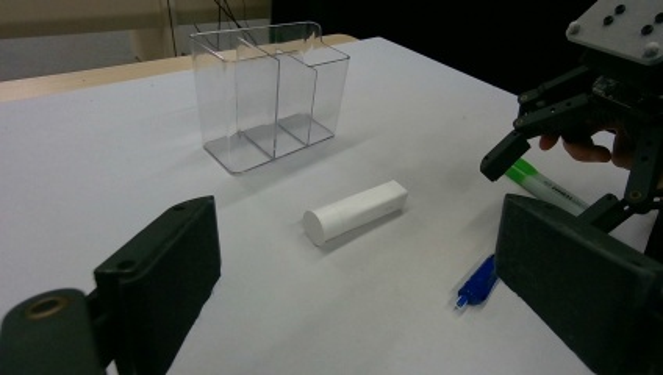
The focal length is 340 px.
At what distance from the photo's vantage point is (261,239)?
0.246m

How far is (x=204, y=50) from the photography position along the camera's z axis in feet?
0.809

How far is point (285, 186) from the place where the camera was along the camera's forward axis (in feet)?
0.962

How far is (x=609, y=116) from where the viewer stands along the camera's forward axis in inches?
9.26

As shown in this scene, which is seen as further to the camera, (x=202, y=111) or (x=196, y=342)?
(x=202, y=111)

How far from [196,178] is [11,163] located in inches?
5.56

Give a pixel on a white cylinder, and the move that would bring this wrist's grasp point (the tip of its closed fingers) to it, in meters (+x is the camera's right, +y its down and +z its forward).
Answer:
(355, 211), offset (0.008, 0.010, 0.139)

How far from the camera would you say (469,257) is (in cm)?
26.1

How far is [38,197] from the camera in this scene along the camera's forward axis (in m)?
0.245

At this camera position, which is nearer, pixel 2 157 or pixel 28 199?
pixel 28 199

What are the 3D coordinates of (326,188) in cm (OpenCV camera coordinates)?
(-0.5, 0.0, 30.0)

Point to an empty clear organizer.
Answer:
(269, 94)

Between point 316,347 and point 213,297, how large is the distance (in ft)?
0.227

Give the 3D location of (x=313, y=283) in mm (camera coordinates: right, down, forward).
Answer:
(-12, 63, 223)

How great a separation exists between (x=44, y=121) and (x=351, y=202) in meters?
0.298

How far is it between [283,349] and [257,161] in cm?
16.7

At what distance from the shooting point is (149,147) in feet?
1.012

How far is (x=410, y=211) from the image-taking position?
0.291 m

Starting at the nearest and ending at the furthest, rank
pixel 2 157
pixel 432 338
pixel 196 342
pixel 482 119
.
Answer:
pixel 196 342 < pixel 432 338 < pixel 2 157 < pixel 482 119
